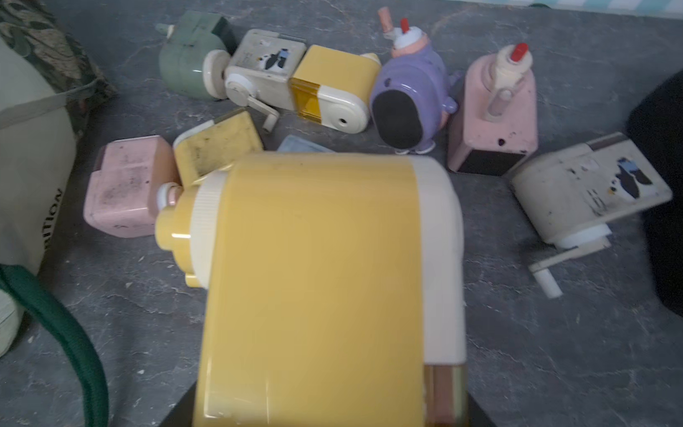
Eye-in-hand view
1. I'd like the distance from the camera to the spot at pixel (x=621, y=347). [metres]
Close to 0.228 metres.
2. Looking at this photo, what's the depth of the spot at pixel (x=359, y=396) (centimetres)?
6.1 centimetres or so.
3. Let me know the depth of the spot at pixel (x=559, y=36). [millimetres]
361 millimetres.
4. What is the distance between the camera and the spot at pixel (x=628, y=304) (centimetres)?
24.0 centimetres.
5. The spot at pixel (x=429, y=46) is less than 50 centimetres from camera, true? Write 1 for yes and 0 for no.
1
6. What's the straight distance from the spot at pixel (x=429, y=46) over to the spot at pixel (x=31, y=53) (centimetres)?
Estimated: 38.0 centimetres.
